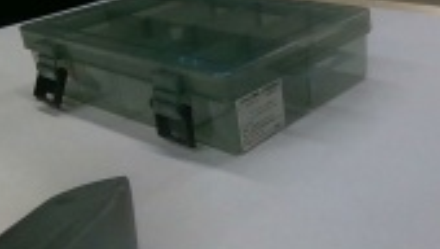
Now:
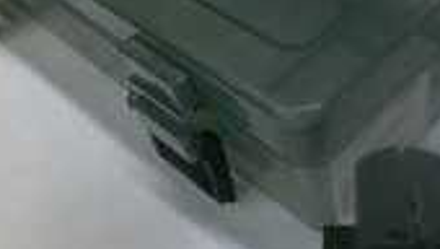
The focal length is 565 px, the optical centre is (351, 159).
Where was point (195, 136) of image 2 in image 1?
[179, 105]
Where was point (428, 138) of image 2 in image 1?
[287, 128]
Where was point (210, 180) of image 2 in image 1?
[184, 131]
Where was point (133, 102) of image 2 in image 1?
[151, 100]
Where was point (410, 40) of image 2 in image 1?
[268, 62]
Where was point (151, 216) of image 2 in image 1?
[153, 158]
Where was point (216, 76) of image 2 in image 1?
[191, 72]
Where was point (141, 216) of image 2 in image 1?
[147, 158]
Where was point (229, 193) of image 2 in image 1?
[192, 139]
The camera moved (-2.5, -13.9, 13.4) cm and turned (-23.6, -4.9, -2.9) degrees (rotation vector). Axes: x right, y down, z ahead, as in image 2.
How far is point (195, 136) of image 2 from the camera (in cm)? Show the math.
Same point in image 1: (179, 105)
Lens distortion: small
With the camera's turn undone = (179, 105) rotated by (23.6, 4.9, 2.9) degrees = (221, -159)
Disparity in y = -159 - 136 = -295 px
Pixels from centre = -159 - 159 = -318 px
Depth = (focal length * move down - pixels from centre * move ahead) / disparity = (565 * (-13.9) - (-318) * 13.4) / (-295) = (-7853.5 - (-4261.2)) / (-295) = -3592.3 / (-295) = 12.2 cm
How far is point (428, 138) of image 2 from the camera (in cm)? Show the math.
Same point in image 1: (287, 128)
Lens distortion: small
With the camera's turn undone = (287, 128) rotated by (23.6, 4.9, 2.9) degrees = (340, -127)
Disparity in y = -127 - 138 = -265 px
Pixels from centre = -127 - 159 = -286 px
Depth = (focal length * move down - pixels from centre * move ahead) / disparity = (565 * (-13.9) - (-286) * 13.4) / (-265) = (-7853.5 - (-3832.4)) / (-265) = -4021.1 / (-265) = 15.2 cm
